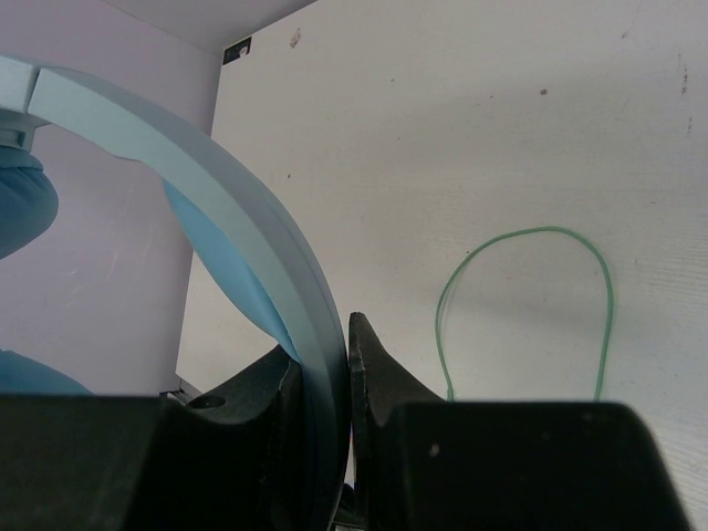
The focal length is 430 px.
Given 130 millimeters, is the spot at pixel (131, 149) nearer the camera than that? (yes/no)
Yes
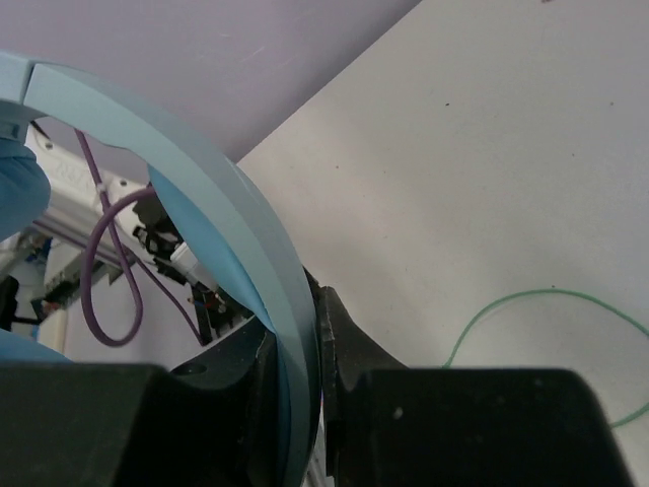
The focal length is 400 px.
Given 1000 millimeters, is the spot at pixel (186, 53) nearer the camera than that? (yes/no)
Yes
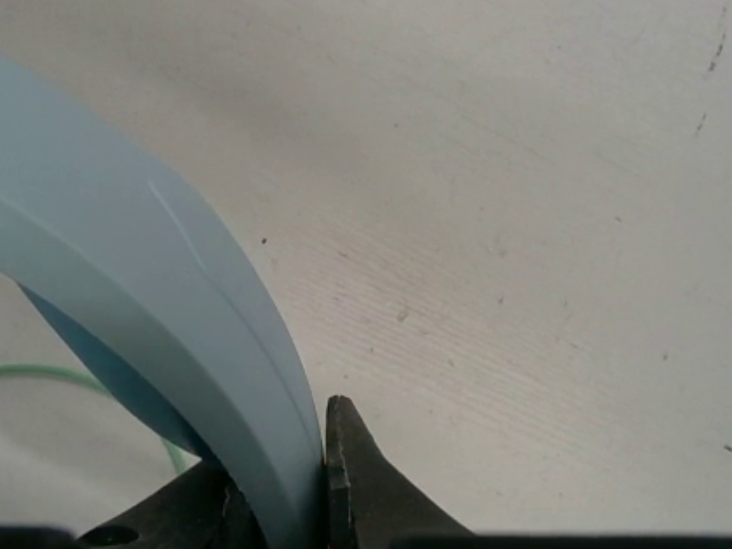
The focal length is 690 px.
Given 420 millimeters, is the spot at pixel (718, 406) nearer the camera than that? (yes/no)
Yes
